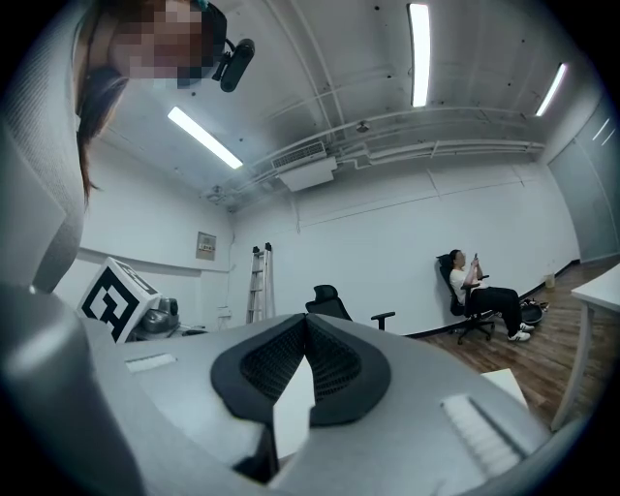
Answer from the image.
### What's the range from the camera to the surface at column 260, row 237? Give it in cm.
Approximately 275.1 cm.

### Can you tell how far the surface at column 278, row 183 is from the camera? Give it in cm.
277.9 cm.

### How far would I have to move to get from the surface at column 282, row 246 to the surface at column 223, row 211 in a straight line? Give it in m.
Estimated: 1.660 m.

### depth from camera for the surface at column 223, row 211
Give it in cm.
Looks like 294.1 cm.

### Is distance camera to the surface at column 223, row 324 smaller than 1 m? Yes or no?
no

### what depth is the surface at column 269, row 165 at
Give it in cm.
Roughly 237.9 cm from the viewpoint.

